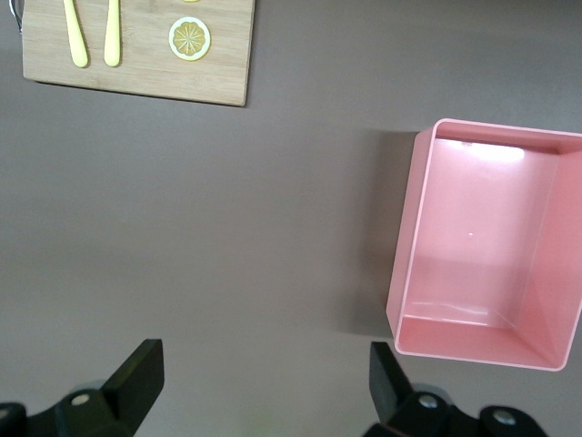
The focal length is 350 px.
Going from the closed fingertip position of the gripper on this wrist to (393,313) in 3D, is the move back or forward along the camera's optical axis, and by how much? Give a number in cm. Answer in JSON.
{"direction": "forward", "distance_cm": 36.6}

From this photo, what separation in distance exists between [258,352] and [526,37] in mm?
638

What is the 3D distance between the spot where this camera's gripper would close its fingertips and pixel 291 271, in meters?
0.412

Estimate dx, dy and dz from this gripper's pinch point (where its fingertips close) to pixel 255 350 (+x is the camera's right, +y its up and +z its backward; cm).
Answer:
(-5.5, -16.3, -43.9)

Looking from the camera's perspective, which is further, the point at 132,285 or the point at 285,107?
the point at 132,285

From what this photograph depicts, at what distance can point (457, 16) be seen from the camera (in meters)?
0.499

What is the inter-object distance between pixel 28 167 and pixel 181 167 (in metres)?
0.248

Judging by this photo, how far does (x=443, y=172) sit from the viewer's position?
53.9 cm

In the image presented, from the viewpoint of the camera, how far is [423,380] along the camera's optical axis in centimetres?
60.3

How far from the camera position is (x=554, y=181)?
534 mm

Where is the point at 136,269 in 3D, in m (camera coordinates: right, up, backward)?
(-0.260, -0.081, -0.582)

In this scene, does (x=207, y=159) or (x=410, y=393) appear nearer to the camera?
(x=410, y=393)

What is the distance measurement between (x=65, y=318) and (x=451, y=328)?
64.8 cm

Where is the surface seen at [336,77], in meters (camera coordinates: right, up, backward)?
(0.063, 0.210, -0.519)

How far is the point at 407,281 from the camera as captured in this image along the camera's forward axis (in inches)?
18.53

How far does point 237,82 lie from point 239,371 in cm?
47.6

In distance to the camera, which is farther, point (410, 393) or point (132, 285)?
point (132, 285)

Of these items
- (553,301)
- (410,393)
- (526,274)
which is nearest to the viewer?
(410,393)

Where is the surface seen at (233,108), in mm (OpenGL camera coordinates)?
(-91, 168, -531)

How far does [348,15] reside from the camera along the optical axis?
1.649 feet

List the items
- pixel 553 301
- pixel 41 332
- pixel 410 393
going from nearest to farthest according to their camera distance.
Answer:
pixel 410 393, pixel 553 301, pixel 41 332

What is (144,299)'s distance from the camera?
1.939 feet

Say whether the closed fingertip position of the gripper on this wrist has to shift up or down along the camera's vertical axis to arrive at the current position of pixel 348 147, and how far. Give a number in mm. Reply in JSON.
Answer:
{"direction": "up", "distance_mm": 171}

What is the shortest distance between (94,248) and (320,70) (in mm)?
460

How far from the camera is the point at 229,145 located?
0.541 metres

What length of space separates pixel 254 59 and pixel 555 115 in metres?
0.455

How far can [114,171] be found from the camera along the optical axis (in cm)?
55.3
